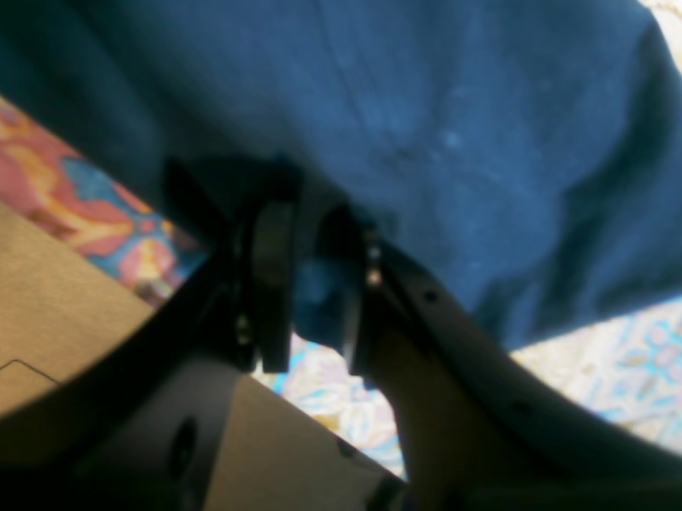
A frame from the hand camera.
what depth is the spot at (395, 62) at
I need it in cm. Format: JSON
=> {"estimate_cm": 11.5}
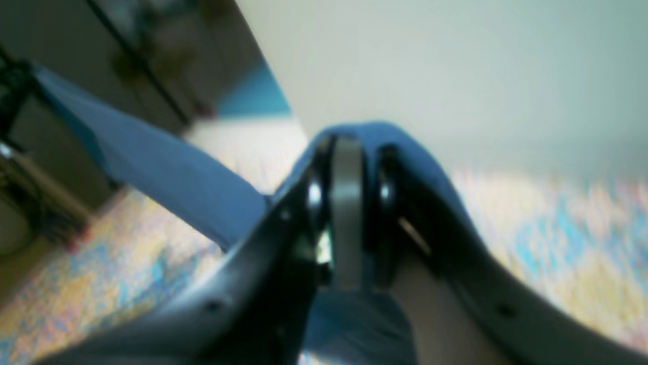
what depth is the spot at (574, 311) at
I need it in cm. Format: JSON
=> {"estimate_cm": 41.3}
